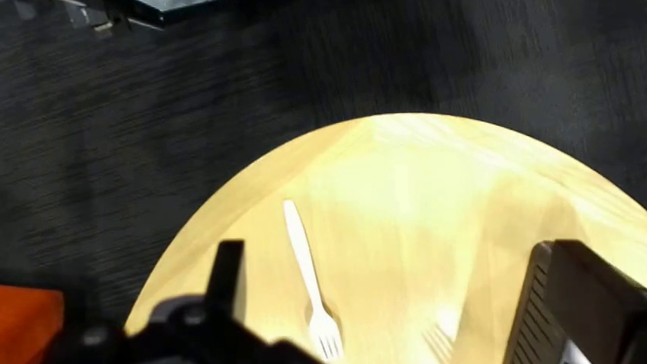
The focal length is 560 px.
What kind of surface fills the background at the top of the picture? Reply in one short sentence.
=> It is a dark, nearly black surface with a streaky, wood-like grain.
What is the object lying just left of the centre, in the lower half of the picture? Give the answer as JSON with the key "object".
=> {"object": "white fork"}
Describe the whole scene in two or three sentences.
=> A round, pale yellow wooden surface lies against a dark, grained background, with a white fork resting on it. Black parts that look like a gripper come in from the bottom left and the right. There is also an orange object at the lower left edge and part of a dark, shiny item at the top.
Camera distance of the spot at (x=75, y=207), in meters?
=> 1.088 metres
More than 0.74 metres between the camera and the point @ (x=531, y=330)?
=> no
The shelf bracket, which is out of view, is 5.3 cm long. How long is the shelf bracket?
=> 5.3 cm
